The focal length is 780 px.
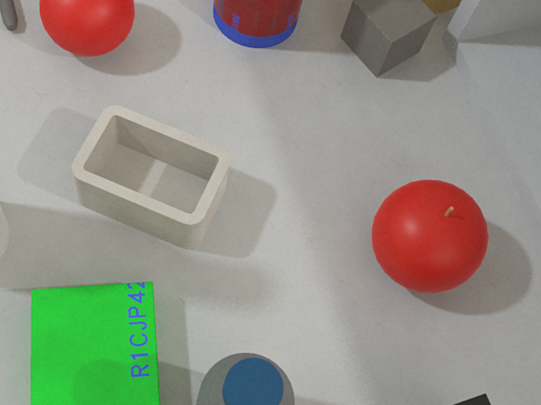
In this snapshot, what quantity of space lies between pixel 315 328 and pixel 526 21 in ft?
1.005

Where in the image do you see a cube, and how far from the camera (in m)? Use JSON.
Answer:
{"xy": [386, 31], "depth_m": 0.584}

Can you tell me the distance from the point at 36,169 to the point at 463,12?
0.341 m

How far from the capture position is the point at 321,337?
52.7 centimetres

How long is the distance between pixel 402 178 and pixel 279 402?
0.812 feet

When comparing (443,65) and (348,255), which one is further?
(443,65)

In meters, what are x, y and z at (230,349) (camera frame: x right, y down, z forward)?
(-0.026, 0.097, 0.515)

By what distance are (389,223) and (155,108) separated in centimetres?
19.8

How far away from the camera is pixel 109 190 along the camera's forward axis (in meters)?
0.504

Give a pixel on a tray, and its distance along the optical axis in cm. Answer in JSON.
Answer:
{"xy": [151, 173], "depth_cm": 55.8}

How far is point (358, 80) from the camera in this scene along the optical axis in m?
0.619

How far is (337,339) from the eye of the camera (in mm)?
528

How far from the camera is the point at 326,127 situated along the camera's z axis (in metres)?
0.597

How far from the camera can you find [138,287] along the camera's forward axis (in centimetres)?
49.7

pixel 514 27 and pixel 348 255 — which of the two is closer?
pixel 348 255

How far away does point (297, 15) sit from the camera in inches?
24.11

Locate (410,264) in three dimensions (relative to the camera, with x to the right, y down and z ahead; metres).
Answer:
(0.089, 0.040, 0.501)

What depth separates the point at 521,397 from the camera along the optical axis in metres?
0.528
